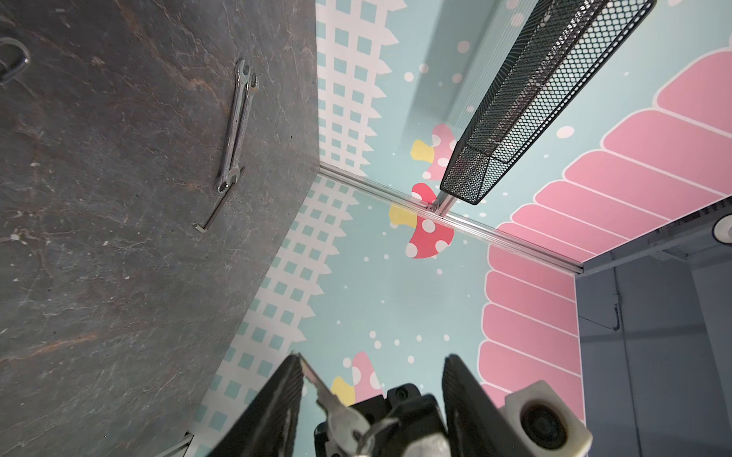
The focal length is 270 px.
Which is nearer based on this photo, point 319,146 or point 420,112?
point 420,112

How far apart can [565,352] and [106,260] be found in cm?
103.3

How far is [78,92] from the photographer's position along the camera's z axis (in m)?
0.187

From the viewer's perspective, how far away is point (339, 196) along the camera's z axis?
0.902 metres

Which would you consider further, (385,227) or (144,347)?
(385,227)

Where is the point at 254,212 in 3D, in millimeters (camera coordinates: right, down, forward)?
(-215, -31, 520)

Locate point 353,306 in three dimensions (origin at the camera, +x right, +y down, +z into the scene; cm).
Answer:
(-3.4, 20.4, 76.2)

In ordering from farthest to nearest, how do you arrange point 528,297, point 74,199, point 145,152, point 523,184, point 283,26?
point 528,297 → point 523,184 → point 283,26 → point 145,152 → point 74,199

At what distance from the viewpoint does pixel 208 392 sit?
2.092ft

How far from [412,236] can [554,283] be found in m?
0.493

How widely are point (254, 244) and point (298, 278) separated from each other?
9.01 inches

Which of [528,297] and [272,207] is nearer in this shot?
[272,207]

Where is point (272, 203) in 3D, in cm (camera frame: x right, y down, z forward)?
(-20.5, -5.3, 58.7)

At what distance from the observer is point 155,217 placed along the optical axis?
0.957 feet

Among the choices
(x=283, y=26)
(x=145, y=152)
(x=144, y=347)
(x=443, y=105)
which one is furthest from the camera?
(x=443, y=105)

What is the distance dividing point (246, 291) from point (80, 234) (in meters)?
0.424

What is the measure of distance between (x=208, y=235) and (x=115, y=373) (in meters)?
0.178

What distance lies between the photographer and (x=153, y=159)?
263mm

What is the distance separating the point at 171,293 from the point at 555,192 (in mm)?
854

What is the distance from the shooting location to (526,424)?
0.487 feet

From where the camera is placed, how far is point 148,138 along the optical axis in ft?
0.821

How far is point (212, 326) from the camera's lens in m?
0.514

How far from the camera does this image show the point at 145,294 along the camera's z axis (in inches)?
12.53
